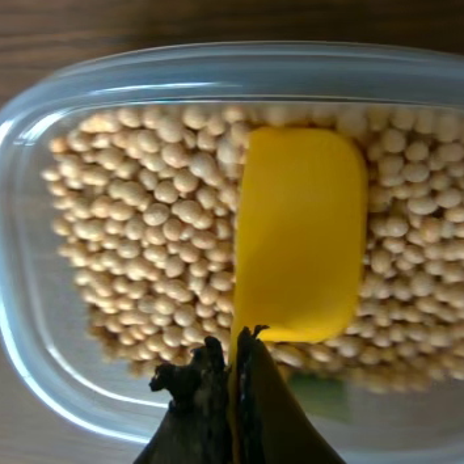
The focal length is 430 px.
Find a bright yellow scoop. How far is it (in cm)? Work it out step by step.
Position in the image: (304, 181)
Edge pixels: (236, 231), (363, 238)
Apparent size = sqrt((363 - 236)**2 + (238 - 231)**2) = 127 px
Real size ~ 3.3 cm
Depth = focal length * real size / apparent size = 430 * 3.3 / 127 = 11.2 cm
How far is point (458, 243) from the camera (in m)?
0.117
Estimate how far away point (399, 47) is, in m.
0.148
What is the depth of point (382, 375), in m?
0.139
